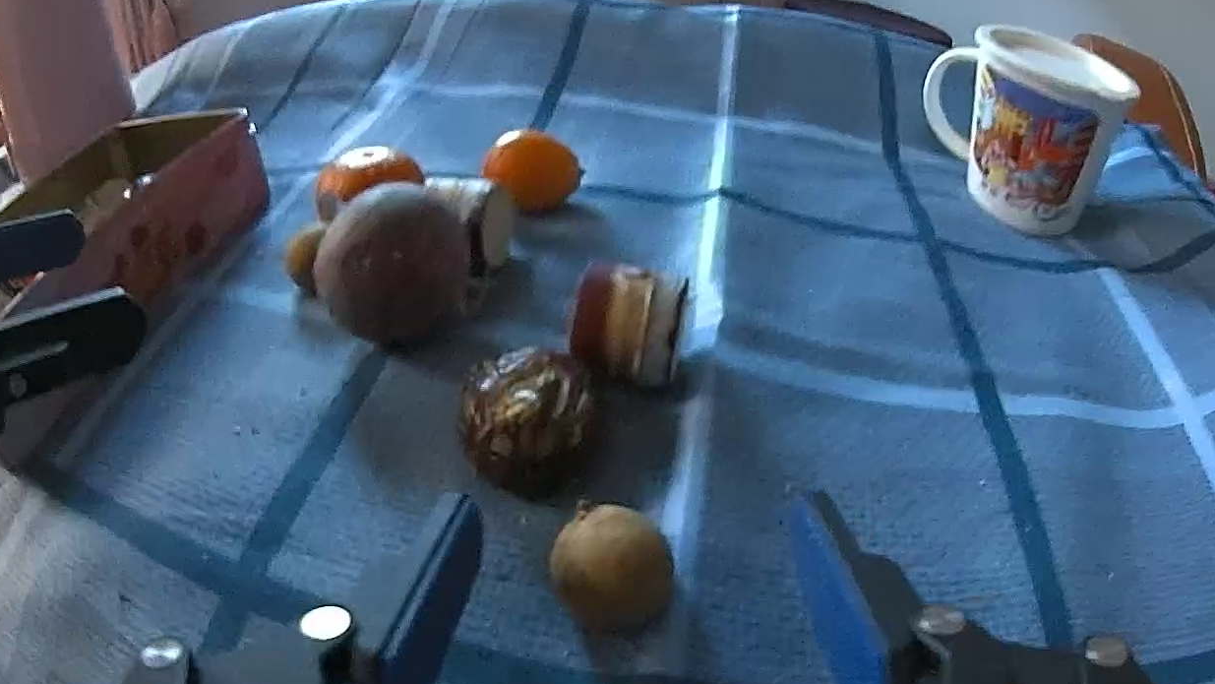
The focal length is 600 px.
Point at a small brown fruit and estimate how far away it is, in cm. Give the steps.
Pixel: (613, 569)
Edge pixels: (550, 568), (673, 568)
Size in the image = 673 - 550 = 123 px
True size ≈ 2.6 cm
Depth = focal length × true size / size in the image = 600 × 2.6 / 123 = 12.7 cm
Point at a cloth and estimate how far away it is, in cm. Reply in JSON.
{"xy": [1105, 427], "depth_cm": 17.0}
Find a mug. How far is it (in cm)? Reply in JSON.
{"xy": [1051, 107], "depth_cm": 22.3}
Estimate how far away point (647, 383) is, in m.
0.17
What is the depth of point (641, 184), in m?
0.27
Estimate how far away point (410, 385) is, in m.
0.18
